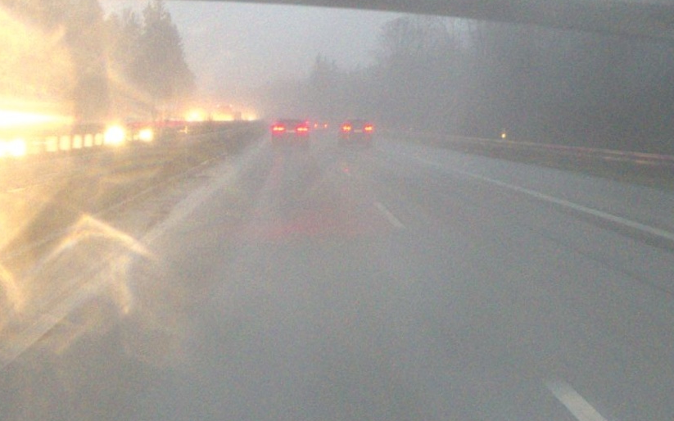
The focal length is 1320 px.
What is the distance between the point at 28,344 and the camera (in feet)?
30.3

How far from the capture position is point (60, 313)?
1051cm

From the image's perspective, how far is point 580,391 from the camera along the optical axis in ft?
25.5

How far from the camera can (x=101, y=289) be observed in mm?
12270

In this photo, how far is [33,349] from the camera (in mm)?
8973

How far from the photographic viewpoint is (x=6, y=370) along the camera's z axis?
8.32m

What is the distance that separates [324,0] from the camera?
140 feet

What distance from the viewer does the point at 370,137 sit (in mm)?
75965

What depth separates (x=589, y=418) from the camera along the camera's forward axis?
714 cm
